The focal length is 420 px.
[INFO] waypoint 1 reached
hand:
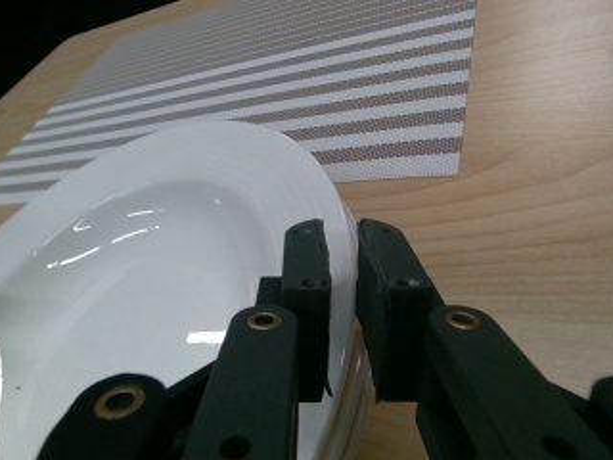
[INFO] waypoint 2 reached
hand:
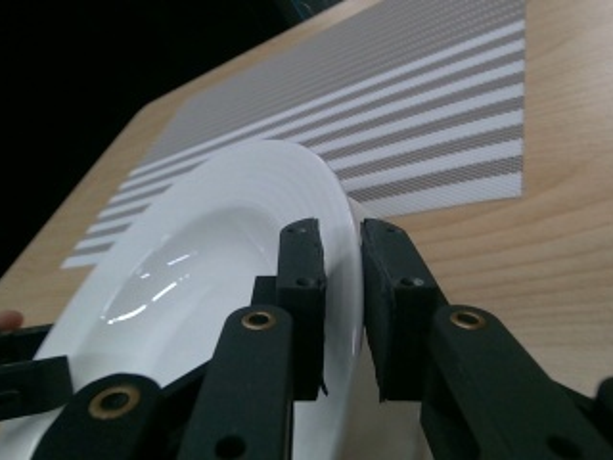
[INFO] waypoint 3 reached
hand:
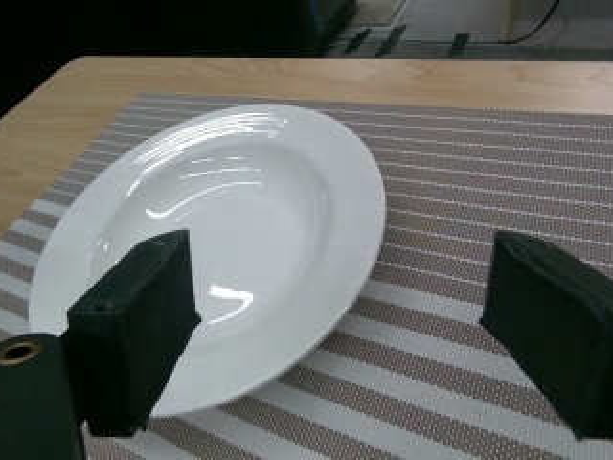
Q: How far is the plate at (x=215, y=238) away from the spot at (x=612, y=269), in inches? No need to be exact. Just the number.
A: 9
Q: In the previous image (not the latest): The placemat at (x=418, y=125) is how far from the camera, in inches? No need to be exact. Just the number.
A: 10
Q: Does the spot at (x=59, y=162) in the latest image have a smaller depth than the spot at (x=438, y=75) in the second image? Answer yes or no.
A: no
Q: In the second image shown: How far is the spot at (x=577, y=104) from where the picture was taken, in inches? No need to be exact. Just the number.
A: 8
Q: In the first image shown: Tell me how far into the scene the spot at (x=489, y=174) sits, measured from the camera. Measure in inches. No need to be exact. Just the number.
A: 7
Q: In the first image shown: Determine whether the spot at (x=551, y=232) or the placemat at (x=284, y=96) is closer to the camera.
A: spot at (x=551, y=232)
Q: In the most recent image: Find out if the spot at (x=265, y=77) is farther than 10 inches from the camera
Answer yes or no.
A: yes
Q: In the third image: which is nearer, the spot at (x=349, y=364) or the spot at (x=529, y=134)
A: spot at (x=349, y=364)
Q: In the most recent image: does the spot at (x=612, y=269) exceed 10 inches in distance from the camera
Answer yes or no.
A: no
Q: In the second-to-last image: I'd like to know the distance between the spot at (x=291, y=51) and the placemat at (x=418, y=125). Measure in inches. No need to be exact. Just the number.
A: 11
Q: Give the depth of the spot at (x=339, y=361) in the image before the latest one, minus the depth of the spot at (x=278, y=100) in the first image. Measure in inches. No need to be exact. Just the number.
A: -8
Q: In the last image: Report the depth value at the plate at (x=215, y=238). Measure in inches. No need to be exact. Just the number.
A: 11
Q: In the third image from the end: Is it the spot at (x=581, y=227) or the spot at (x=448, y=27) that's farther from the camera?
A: spot at (x=448, y=27)
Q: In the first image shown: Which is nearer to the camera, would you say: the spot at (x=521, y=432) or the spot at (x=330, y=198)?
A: spot at (x=521, y=432)
